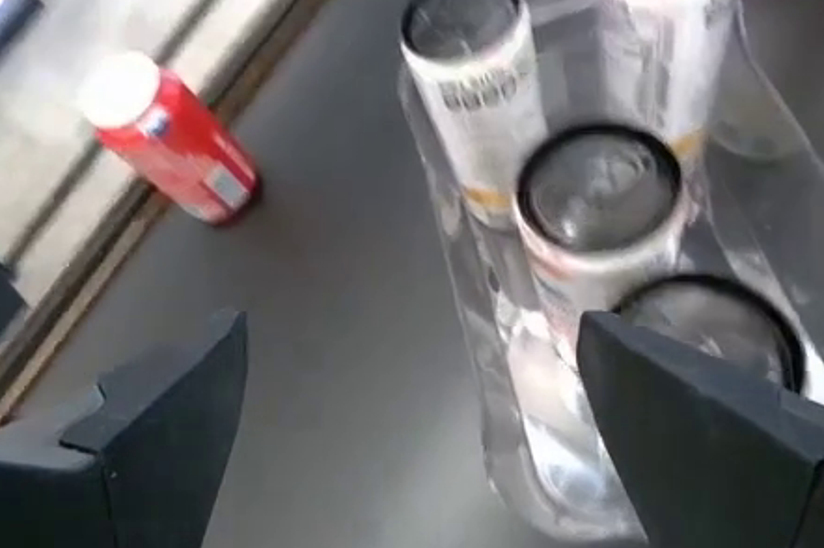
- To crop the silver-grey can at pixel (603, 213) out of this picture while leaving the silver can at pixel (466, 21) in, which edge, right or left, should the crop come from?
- right
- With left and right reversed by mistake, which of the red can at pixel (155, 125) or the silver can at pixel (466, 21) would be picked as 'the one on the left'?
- the silver can
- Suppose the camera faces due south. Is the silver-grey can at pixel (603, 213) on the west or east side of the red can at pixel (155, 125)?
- west
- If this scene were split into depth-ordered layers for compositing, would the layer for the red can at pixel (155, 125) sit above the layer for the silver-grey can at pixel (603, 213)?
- no
